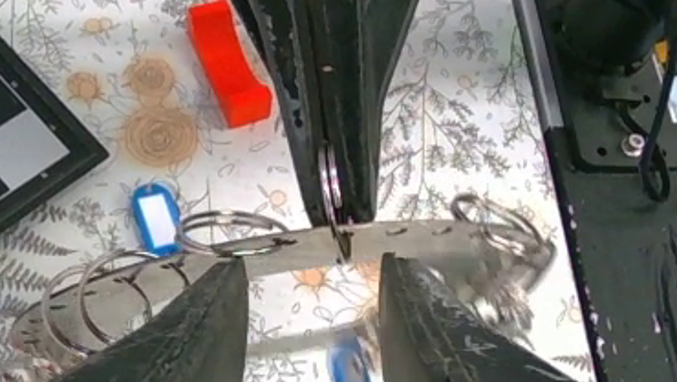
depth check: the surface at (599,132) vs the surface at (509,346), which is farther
Farther: the surface at (599,132)
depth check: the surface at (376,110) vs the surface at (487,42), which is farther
Farther: the surface at (487,42)
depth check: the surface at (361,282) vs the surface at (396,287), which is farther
Farther: the surface at (361,282)
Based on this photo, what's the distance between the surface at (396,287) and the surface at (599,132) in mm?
I get 401 millimeters.
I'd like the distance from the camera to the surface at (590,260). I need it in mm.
Somewhere near 459 millimeters.
